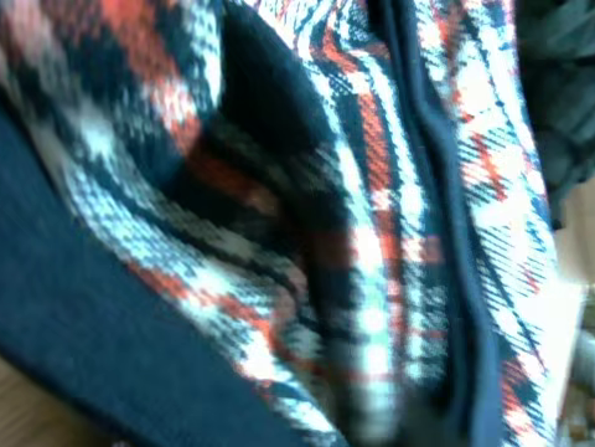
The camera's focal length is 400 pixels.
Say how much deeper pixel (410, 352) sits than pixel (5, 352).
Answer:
Approx. 4.2 cm.
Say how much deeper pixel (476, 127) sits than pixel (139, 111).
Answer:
Approx. 6.4 cm.
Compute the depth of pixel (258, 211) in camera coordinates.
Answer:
Approx. 11.1 cm.
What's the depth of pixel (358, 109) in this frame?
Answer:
Approx. 12.3 cm.
